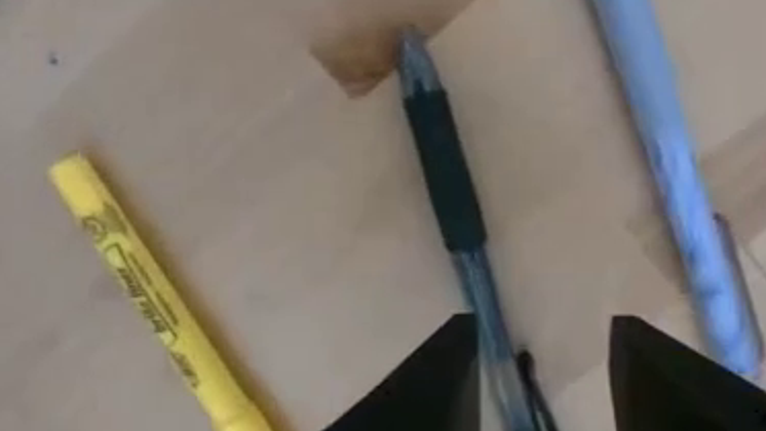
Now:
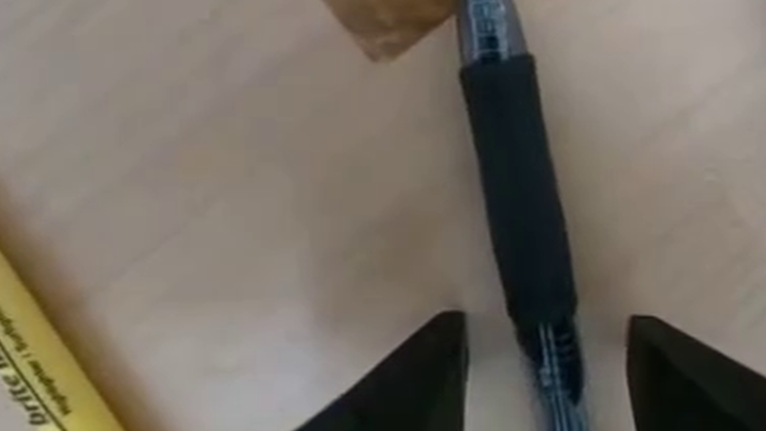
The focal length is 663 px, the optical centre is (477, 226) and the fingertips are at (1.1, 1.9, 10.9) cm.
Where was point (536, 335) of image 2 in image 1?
[461, 258]
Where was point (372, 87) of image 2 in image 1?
[351, 114]
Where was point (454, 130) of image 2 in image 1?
[403, 136]
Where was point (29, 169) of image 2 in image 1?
[151, 177]
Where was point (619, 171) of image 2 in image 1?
[508, 153]
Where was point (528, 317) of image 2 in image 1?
[458, 249]
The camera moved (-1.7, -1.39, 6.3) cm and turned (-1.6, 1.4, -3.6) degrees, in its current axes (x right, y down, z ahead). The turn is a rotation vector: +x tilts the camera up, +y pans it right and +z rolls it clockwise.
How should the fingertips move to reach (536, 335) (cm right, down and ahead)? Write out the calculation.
Same point in image 1: (461, 258)
Lens distortion: small
With the camera's turn undone = (461, 258) rotated by (1.6, -1.4, 3.6) degrees = (443, 238)
Disparity in y = 238 - 335 = -97 px
Pixels from centre = 238 - 226 = 12 px
Depth = (focal length * move down - pixels from centre * move ahead) / disparity = (663 * (-1.39) - 12 * 6.3) / (-97) = (-921.57 - 75.6) / (-97) = -997.17 / (-97) = 10.3 cm
Right of the camera = (x - centre x) * depth / focal length = (536 - 477) * 10.3 / 663 = 0.9 cm
Down from the camera = (y - centre y) * depth / focal length = (335 - 226) * 10.3 / 663 = 1.7 cm
Offset = (right, down, depth) - fingertips = (0.9, 1.7, 10.3) - (1.1, 1.9, 10.9) = (-0.2, -0.2, -0.6) cm
Between the fingers? yes
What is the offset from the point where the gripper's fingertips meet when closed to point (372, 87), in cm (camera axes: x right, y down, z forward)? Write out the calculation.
Same point in image 1: (351, 114)
Lens distortion: small
With the camera's turn undone = (351, 114) rotated by (1.6, -1.4, 3.6) degrees = (341, 86)
Disparity in x = 341 - 372 = -31 px
Pixels from centre = 341 - 477 = -136 px
Depth = (focal length * move right - pixels from centre * move ahead) / disparity = (663 * (-1.7) - (-136) * 6.3) / (-31) = (-1127.1 - (-856.8)) / (-31) = -270.3 / (-31) = 8.7 cm
Right of the camera = (x - centre x) * depth / focal length = (372 - 477) * 8.7 / 663 = -1.4 cm
Down from the camera = (y - centre y) * depth / focal length = (87 - 226) * 8.7 / 663 = -1.8 cm
Offset = (right, down, depth) - fingertips = (-1.4, -1.8, 8.7) - (1.1, 1.9, 10.9) = (-2.5, -3.7, -2.2) cm
Between the fingers? no
